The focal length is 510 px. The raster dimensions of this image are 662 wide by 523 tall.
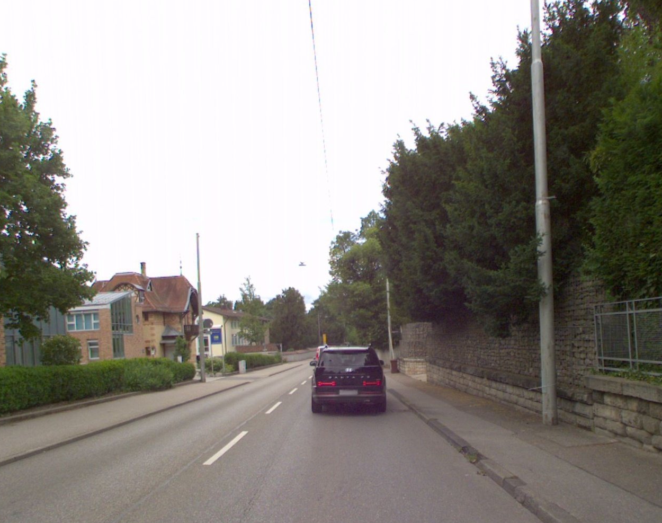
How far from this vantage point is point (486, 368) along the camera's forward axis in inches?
542

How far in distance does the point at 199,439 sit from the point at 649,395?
6995mm

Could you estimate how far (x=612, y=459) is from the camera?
588cm

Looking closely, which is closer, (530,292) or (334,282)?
(530,292)

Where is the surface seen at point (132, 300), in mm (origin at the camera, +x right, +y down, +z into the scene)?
(-18524, 3763, 47581)

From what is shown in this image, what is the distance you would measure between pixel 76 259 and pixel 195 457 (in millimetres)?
11856

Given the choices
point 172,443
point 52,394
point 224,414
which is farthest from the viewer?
point 52,394

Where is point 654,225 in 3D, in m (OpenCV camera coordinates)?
(3.94, -0.39, 6.48)

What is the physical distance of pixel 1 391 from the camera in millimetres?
12863

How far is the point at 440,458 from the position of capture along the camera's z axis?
6.99 m

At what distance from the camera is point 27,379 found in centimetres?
1408

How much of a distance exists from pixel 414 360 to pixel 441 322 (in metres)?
8.33

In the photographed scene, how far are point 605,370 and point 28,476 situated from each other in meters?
8.49

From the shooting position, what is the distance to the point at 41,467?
7.33 m

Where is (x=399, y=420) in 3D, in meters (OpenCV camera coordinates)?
(1.46, 3.40, 10.68)

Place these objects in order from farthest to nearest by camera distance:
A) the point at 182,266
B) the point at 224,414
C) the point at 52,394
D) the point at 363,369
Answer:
the point at 182,266
the point at 52,394
the point at 224,414
the point at 363,369

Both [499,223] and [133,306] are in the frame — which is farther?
[133,306]

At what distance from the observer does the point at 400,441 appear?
27.1 ft

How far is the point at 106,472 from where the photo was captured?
258 inches

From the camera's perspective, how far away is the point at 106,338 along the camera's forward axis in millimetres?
41875

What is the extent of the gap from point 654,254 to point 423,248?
7.72 meters

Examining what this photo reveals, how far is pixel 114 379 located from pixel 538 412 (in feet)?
53.7

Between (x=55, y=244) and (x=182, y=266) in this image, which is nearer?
(x=55, y=244)
